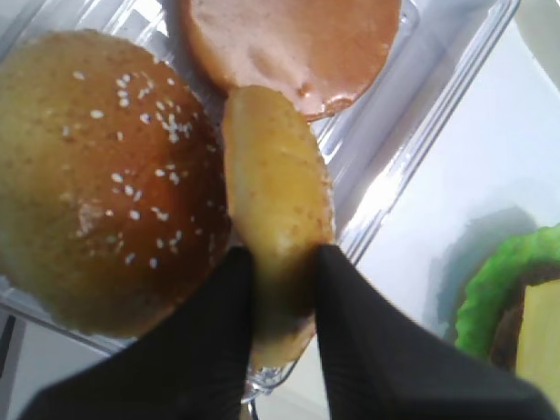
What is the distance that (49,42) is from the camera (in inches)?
4.36

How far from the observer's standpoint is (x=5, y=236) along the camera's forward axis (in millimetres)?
95

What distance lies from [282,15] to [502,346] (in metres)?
0.203

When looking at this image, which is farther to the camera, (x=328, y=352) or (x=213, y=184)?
(x=213, y=184)

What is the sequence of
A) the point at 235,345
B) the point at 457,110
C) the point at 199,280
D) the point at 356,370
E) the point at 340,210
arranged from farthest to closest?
1. the point at 457,110
2. the point at 340,210
3. the point at 199,280
4. the point at 235,345
5. the point at 356,370

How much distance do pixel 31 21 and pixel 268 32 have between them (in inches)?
3.40

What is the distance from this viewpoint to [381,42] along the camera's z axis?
19.2 cm

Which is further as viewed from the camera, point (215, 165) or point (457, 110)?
point (457, 110)

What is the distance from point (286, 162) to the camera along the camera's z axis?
0.381ft

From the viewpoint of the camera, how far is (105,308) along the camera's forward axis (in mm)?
107

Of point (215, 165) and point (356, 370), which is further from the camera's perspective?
point (215, 165)

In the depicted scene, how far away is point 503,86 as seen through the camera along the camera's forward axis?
254 millimetres

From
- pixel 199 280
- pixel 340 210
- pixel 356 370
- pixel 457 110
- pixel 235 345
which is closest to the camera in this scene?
pixel 356 370

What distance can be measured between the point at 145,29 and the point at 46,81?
0.083 metres

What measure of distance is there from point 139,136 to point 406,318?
76 mm

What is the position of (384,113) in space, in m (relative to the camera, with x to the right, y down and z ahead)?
(0.052, -0.049, 0.223)

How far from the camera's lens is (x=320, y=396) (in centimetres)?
23.9

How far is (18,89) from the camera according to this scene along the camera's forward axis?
0.326ft

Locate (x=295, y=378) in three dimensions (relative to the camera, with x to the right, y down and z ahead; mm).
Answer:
(8, 85, 230)

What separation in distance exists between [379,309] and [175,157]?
6.8 centimetres

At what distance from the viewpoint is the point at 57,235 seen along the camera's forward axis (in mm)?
97

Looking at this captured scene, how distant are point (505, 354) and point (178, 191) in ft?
0.686

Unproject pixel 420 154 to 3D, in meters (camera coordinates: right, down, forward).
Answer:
(0.075, -0.030, 0.239)
